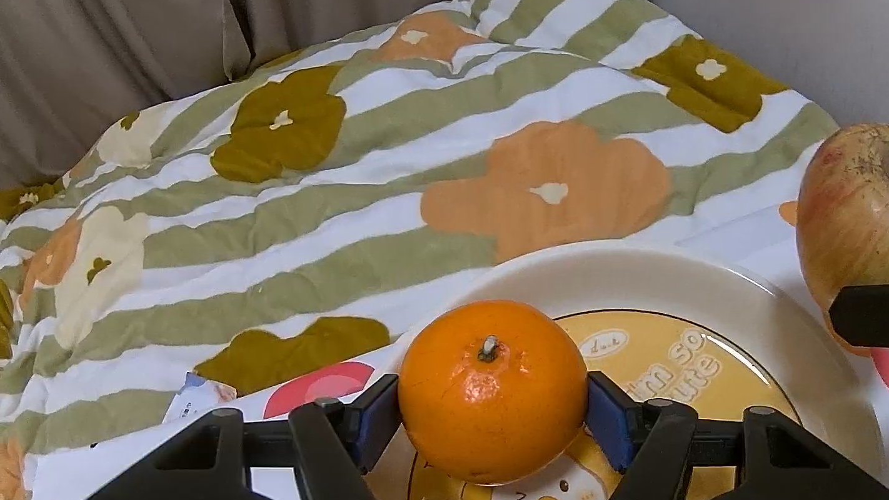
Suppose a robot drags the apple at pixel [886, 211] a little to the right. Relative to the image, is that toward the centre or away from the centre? away from the centre
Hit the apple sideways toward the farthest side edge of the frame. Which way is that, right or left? left
